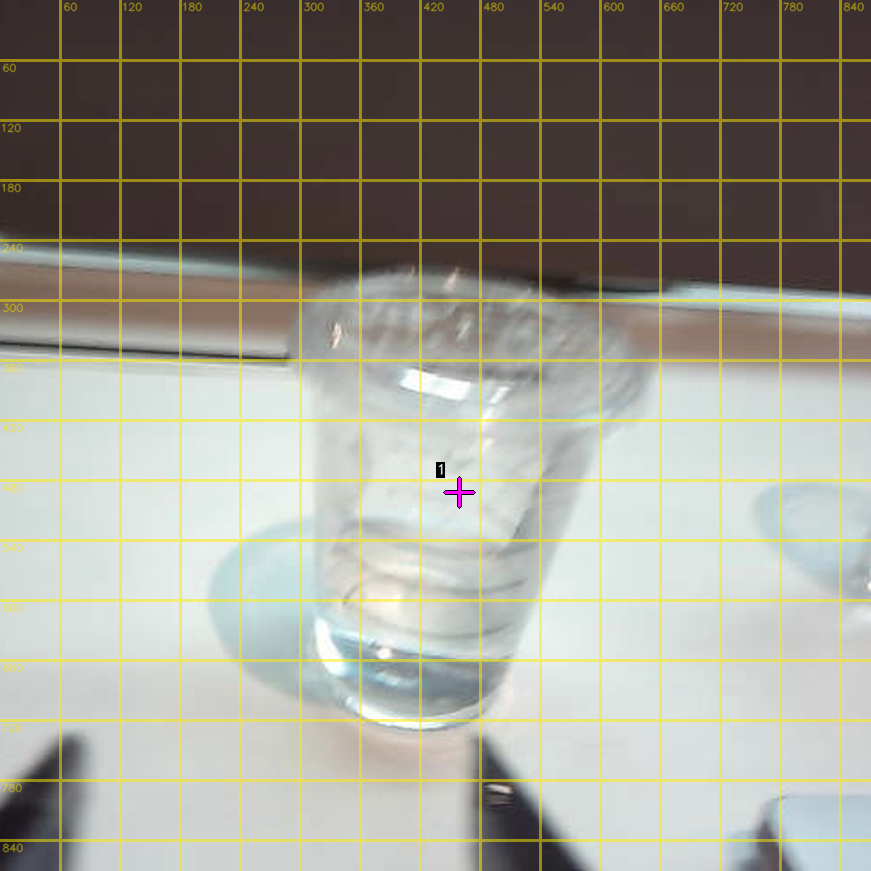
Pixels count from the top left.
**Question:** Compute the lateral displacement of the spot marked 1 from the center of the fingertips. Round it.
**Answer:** 3 cm right

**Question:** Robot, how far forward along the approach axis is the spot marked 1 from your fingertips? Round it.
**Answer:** 11 cm

